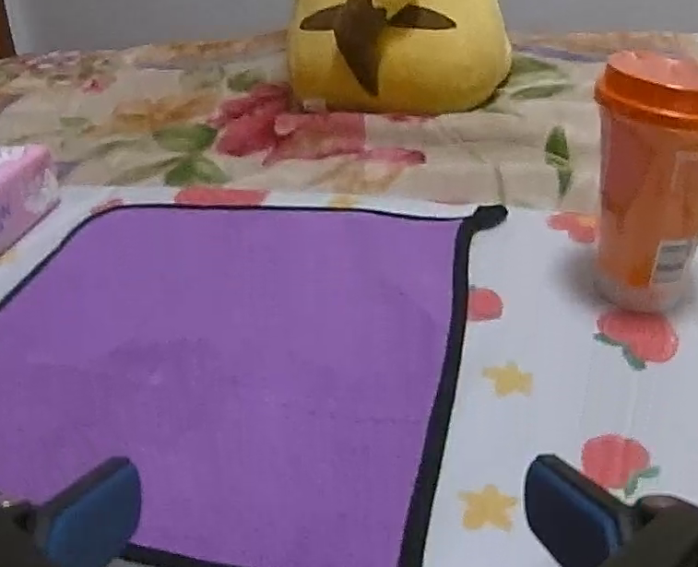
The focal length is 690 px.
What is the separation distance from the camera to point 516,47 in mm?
843

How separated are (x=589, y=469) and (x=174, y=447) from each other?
186mm

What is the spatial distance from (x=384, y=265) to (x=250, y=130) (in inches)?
12.46

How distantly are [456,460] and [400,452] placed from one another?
0.025 metres

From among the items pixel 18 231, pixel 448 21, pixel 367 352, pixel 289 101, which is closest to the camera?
pixel 367 352

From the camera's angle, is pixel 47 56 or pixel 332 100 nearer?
pixel 332 100

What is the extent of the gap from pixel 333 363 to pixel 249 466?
2.99 inches

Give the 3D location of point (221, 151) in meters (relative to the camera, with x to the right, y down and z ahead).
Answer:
(-0.125, -0.130, 0.658)

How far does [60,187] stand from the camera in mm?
573

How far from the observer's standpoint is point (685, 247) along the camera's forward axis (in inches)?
13.50

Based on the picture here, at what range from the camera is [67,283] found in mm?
425

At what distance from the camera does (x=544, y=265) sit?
0.415 metres

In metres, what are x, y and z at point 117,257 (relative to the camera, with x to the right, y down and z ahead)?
(-0.158, -0.018, 0.448)

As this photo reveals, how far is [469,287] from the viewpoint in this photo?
15.38 inches

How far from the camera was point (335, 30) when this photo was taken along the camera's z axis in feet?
2.059

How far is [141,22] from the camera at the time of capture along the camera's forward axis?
176.8 centimetres

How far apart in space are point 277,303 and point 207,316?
0.041 m

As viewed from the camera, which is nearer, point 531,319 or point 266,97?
point 531,319

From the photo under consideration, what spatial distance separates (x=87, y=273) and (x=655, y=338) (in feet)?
1.170

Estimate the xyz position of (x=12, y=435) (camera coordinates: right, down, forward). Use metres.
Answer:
(-0.170, 0.076, 0.309)

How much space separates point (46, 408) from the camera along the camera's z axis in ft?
1.067

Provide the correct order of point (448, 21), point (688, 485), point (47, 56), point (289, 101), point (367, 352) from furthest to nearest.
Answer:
point (47, 56), point (289, 101), point (448, 21), point (367, 352), point (688, 485)

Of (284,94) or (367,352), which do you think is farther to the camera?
(284,94)
